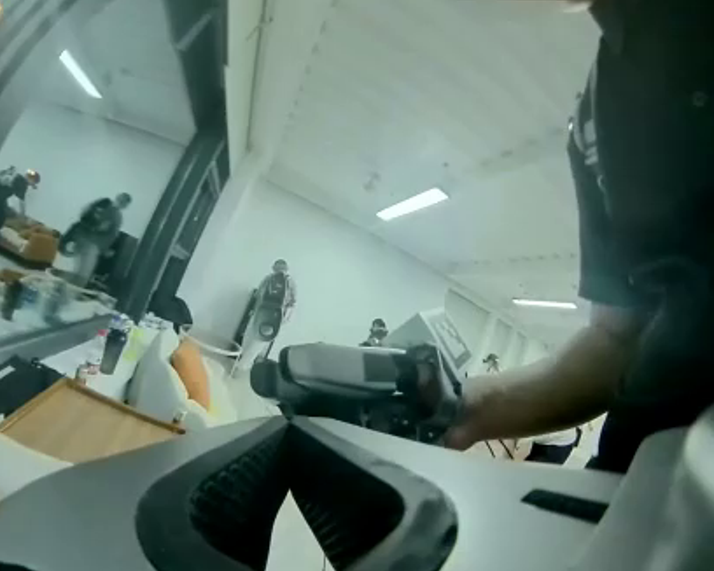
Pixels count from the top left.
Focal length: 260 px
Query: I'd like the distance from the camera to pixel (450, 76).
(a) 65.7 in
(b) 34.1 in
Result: a
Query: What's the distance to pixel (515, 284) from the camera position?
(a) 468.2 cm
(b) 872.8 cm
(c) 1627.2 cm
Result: a
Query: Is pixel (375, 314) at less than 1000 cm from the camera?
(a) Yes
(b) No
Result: a
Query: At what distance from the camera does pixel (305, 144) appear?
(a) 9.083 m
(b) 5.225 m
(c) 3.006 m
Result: c
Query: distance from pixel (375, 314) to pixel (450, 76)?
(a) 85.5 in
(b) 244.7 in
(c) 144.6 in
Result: c
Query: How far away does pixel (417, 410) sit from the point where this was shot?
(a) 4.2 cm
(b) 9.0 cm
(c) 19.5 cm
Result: c
